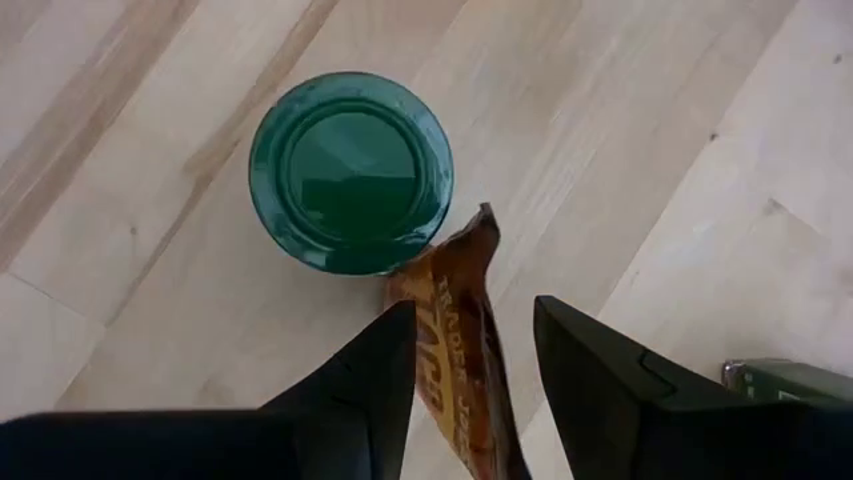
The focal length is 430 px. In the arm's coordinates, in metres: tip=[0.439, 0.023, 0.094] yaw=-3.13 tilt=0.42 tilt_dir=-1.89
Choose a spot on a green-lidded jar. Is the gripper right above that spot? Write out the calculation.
Green-lidded jar: at (349, 170)
Spot straight below the gripper: (469, 315)
Error right in the image ≈ -0.030 m
Error up in the image ≈ 0.033 m
Image right, in the arm's axes = (cos(yaw), sin(yaw)) = (cos(-3.13), sin(-3.13)) = (-1.000, -0.012)
Image up, in the arm's axes = (-sin(yaw), cos(yaw)) = (0.012, -1.000)
Move = error right * image right + error up * image up = -0.030 * (-1.000, -0.012) + 0.033 * (0.012, -1.000) = (0.030, -0.033) m
Target = tip + move = (0.439, 0.023) + (0.030, -0.033) = (0.469, -0.010) m
Length of the move = sqrt(0.030^2 + (-0.033)^2) = 0.045 m
Lined up (within 0.02 m)? 0.045 >= 0.02, so no
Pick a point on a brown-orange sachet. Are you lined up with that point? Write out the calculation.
Brown-orange sachet: at (451, 359)
Spot straight below the gripper: (469, 315)
Error right in the image ≈ -0.004 m
Error up in the image ≈ -0.012 m
Image right, in the arm's axes = (cos(yaw), sin(yaw)) = (cos(-3.13), sin(-3.13)) = (-1.000, -0.012)
Image up, in the arm's axes = (-sin(yaw), cos(yaw)) = (0.012, -1.000)
Move = error right * image right + error up * image up = -0.004 * (-1.000, -0.012) + (-0.012) * (0.012, -1.000) = (0.004, 0.012) m
Target = tip + move = (0.439, 0.023) + (0.004, 0.012) = (0.443, 0.035) m
Length of the move = sqrt(0.004^2 + 0.012^2) = 0.013 m
Lined up (within 0.02 m)? 0.013 < 0.02, so yes
